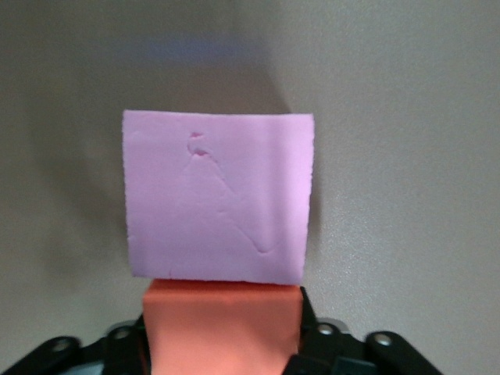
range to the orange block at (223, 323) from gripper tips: 5 cm
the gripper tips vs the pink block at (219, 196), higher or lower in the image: lower
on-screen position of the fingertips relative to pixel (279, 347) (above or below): above
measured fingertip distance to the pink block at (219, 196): 8 cm
